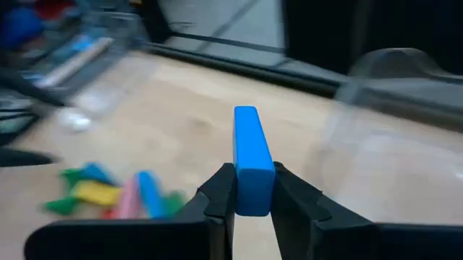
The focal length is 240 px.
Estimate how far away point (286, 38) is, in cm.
156.2
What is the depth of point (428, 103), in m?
0.27
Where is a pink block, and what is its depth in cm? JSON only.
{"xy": [127, 209], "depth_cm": 29.9}
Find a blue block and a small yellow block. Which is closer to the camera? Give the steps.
Blue block: at (253, 161), depth ≈ 9.5 cm
Small yellow block: at (92, 191), depth ≈ 32.4 cm
Comparison: 9.5 < 32.4
Closer: blue block
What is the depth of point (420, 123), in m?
0.27
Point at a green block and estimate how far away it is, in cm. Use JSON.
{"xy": [61, 206], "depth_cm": 31.9}
